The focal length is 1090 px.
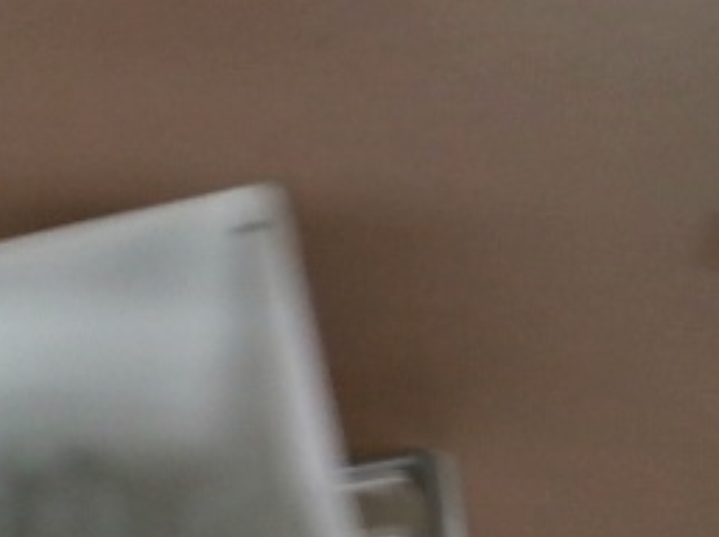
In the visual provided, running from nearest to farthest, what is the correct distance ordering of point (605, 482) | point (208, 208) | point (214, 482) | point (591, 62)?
point (208, 208) < point (214, 482) < point (591, 62) < point (605, 482)

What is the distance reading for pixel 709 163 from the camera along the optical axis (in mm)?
448

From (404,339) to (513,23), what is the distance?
5.44 inches

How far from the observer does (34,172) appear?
0.46 m

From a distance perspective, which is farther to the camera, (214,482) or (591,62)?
(591,62)

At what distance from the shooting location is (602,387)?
0.47m

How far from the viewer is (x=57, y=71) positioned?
1.467ft

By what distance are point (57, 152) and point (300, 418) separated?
0.25 metres

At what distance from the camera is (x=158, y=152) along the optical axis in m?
0.45

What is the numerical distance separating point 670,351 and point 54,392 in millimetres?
289

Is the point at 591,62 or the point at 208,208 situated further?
the point at 591,62

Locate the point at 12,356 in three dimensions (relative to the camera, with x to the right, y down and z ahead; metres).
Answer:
(-0.083, 0.021, 0.253)

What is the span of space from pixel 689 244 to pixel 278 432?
0.834ft

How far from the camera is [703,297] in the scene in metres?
0.46

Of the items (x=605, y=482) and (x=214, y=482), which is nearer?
(x=214, y=482)

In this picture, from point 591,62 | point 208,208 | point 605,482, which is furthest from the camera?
point 605,482

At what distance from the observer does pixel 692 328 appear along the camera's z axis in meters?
0.46

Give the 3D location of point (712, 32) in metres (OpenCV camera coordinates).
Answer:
(0.137, -0.093, 0.438)

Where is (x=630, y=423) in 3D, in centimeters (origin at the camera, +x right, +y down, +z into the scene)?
(11.2, 6.4, 47.2)

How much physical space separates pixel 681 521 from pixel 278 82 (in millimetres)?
252

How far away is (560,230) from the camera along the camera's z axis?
45.6 centimetres

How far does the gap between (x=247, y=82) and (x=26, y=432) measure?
22.3 centimetres

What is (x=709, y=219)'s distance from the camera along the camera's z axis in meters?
0.45
